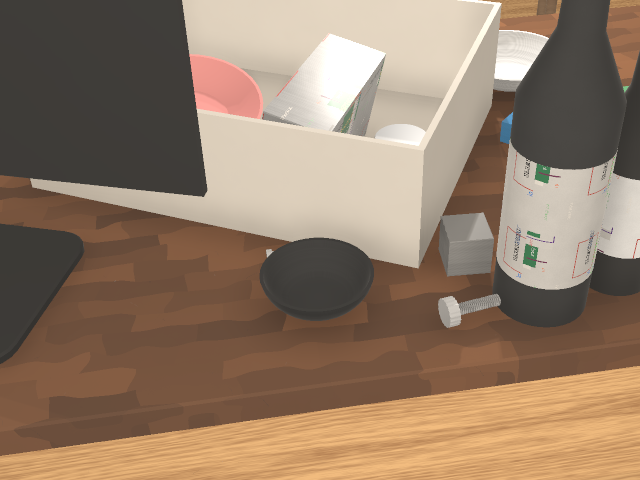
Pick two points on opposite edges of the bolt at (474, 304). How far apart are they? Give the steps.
Physical span: about 5.0 cm
Edges: (439, 314), (499, 297)
Span in the image = sqrt((499 - 439)^2 + (314 - 297)^2) = 62 px
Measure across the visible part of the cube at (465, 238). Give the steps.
Physical span: about 5.2 cm
Edges: (464, 214), (468, 274)
Span in the image = sqrt((468 - 464)^2 + (274 - 214)^2) = 60 px
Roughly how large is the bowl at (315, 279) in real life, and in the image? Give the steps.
Physical span: about 9.1 cm
Edges: (260, 279), (372, 279)
Span in the image = 372 - 260 = 112 px
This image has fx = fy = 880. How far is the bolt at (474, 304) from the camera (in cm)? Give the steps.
Depth = focal length * physical span / span in the image = 880 * 5.0 / 62 = 71.0 cm
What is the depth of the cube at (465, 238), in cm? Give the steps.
Depth = focal length * physical span / span in the image = 880 * 5.2 / 60 = 76.3 cm
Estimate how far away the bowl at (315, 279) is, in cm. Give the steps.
Depth = focal length * physical span / span in the image = 880 * 9.1 / 112 = 71.5 cm
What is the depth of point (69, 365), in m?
0.69
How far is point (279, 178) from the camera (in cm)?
76.2
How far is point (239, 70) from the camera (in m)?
0.93
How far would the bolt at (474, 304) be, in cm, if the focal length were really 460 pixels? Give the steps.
Depth = focal length * physical span / span in the image = 460 * 5.0 / 62 = 37.1 cm
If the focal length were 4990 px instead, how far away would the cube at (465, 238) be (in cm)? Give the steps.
Depth = focal length * physical span / span in the image = 4990 * 5.2 / 60 = 432.5 cm
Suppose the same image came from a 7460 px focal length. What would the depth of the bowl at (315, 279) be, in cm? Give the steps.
Depth = focal length * physical span / span in the image = 7460 * 9.1 / 112 = 606.1 cm
